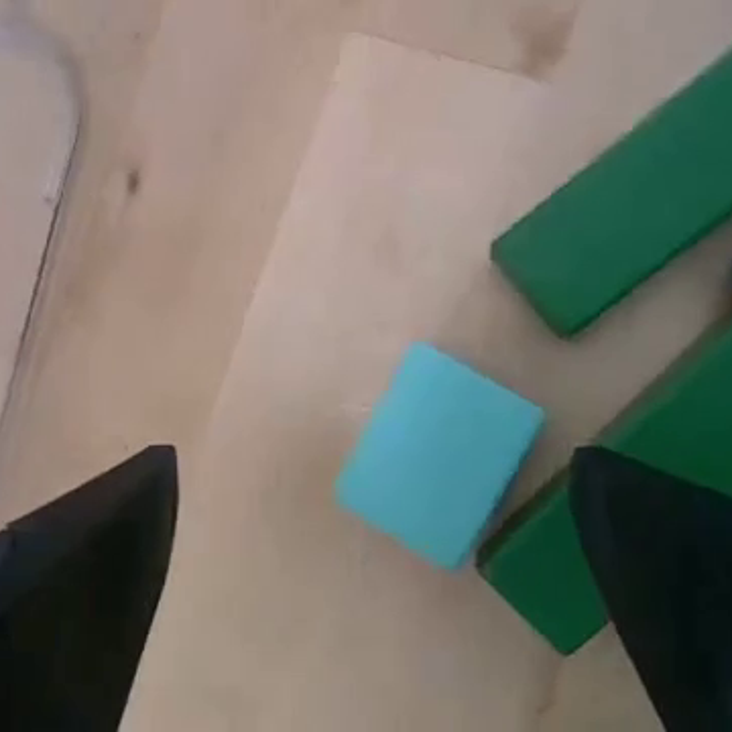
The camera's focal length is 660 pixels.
### Measuring how far the small teal block at pixel [440, 452] is from the green bar, with the tape's end hooked on the green bar, which way does the tape run across the photo: right or left?
Left

### Trimming the image upward from its lower edge, which of the green bar or the small teal block at pixel [440, 452] is the last to be trimmed off?
The green bar

### If we cropped this photo down to only its left half, would the green bar still be in it?
No

### In top-left-origin pixel coordinates, would checking whether the y of the green bar is below the y of the small teal block at pixel [440, 452] numerically return true?
Yes

